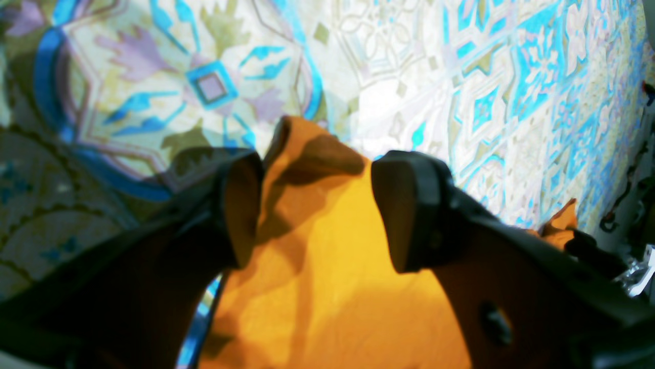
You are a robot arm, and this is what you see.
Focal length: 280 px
how far away is pixel (541, 332) from the camera in this shot
I need it in cm. Format: JSON
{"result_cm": 5.6}
I need to know: is pixel (35, 271) over 4 cm from the camera? Format: JSON
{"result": true}
By how much does the camera's distance to pixel (412, 123) exceed its distance to pixel (148, 344)? I need it in cm. Format: JSON
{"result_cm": 9.9}
Not the pixel distance, the real one: how far is pixel (421, 209) from pixel (148, 344)? I need it in cm. Format: JSON
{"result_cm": 7.6}
